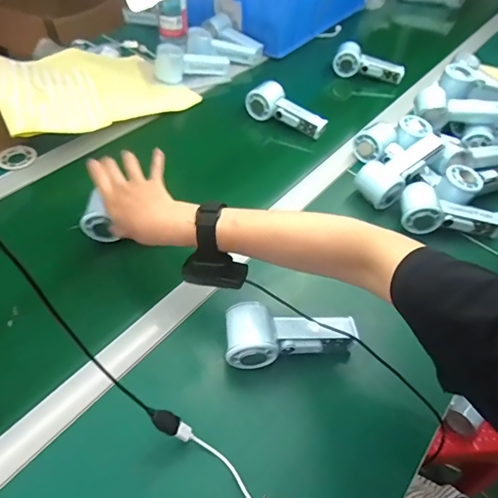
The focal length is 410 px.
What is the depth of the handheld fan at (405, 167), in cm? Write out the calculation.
Edge pixels: (367, 200), (433, 133)
Actual span ≈ 15.1 cm
Span in the image = √((433 − 367)² + (200 − 133)²) = 94 px
Distance = focal length × actual span ÷ span in the image = 410 × 15.1 ÷ 94 = 65.9 cm
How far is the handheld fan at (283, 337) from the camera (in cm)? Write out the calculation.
Edge pixels: (226, 336), (359, 336)
Actual span ≈ 15.2 cm
Span in the image = 359 − 226 = 133 px
Distance = focal length × actual span ÷ span in the image = 410 × 15.2 ÷ 133 = 46.9 cm
